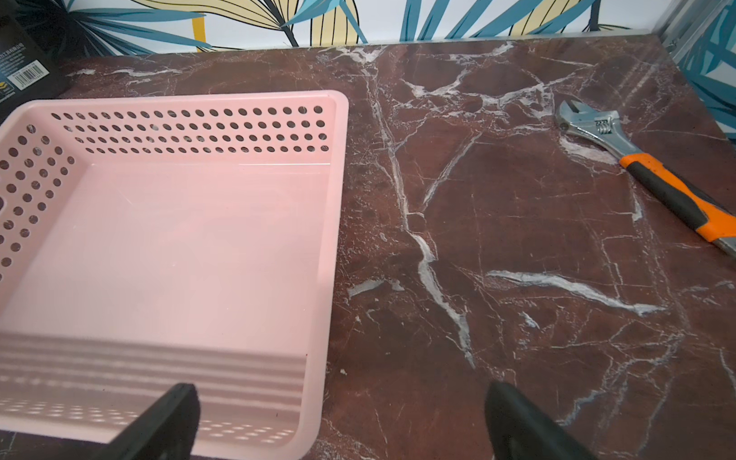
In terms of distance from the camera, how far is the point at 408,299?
10.49 inches

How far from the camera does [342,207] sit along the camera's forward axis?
0.31 metres

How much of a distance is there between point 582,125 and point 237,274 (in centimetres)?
38.0

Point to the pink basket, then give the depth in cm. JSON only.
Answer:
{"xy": [312, 239], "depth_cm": 29.0}

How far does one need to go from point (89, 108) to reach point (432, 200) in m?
0.36

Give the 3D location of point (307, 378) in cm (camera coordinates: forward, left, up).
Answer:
(16.2, 3.3, -7.5)

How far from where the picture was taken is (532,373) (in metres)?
0.24

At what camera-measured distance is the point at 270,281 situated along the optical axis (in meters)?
0.27

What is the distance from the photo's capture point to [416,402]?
23.1 centimetres

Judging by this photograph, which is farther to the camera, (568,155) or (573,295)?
(568,155)

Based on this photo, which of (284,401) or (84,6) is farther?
(84,6)

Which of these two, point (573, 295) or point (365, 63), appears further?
point (365, 63)

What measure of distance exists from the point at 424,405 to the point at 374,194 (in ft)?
0.59

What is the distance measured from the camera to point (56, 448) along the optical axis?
21.4cm

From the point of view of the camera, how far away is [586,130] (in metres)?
0.34

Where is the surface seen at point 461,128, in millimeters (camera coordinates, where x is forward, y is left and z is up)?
(360, -105, 109)

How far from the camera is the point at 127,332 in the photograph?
0.828 feet

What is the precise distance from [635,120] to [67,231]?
625 mm
